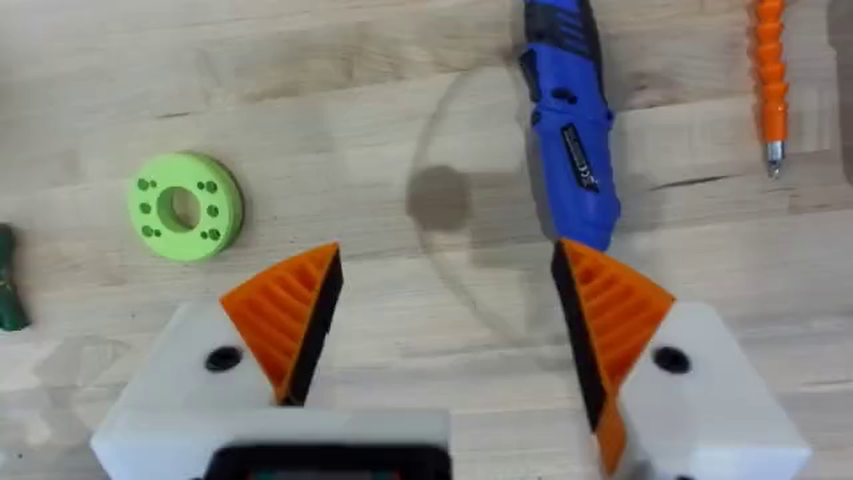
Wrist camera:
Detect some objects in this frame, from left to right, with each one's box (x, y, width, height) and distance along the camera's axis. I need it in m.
1. dark green tool handle: [0, 224, 29, 108]; 0.436 m
2. green plastic ring: [128, 152, 115, 109]; 0.387 m
3. blue electric screwdriver: [520, 0, 100, 251]; 0.326 m
4. orange flexible drill extension: [756, 0, 33, 177]; 0.335 m

